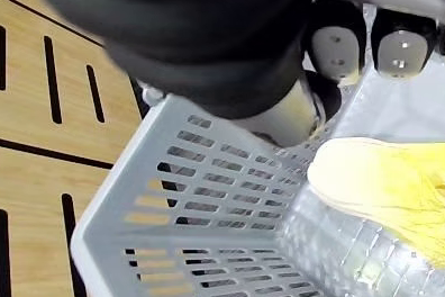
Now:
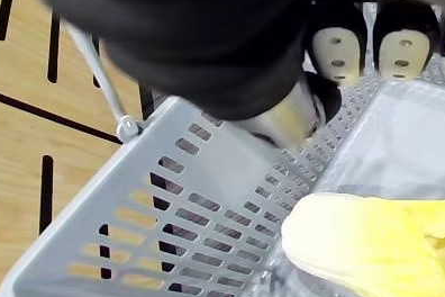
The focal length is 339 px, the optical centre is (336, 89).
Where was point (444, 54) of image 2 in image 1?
on the gripper
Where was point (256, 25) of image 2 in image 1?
on the gripper
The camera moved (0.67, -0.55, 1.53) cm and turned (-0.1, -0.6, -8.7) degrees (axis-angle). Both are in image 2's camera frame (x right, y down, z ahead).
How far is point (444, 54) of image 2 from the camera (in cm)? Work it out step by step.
In image 1: it moves with the camera, so can't triangulate
Depth by eye: about 10.3 cm
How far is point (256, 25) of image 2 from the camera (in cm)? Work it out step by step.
In image 1: it moves with the camera, so can't triangulate
Depth by eye: about 6.1 cm
